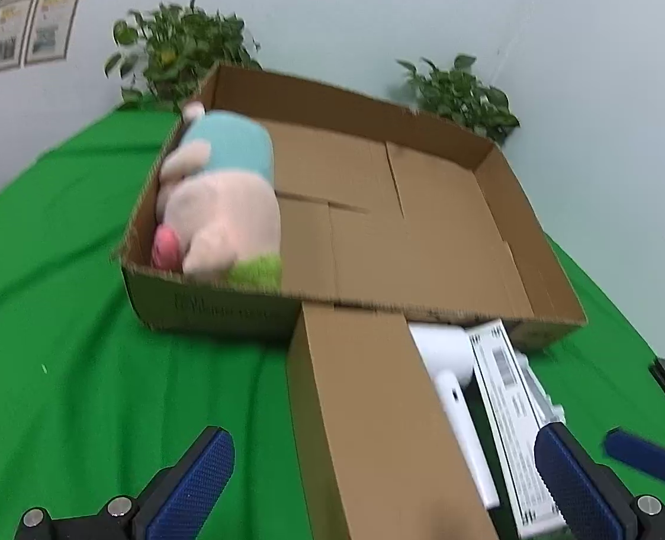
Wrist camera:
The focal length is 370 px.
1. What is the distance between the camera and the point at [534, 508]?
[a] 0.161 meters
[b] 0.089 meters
[a] 0.161 meters
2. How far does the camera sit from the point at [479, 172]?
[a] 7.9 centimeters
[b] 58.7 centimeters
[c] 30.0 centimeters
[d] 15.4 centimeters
[b] 58.7 centimeters
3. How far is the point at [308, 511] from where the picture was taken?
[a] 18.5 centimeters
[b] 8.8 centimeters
[a] 18.5 centimeters
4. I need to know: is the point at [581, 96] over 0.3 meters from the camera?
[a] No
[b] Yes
[b] Yes
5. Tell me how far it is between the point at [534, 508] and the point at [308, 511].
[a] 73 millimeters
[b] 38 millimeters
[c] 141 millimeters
[c] 141 millimeters
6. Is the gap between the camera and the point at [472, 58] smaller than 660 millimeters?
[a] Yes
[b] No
[b] No
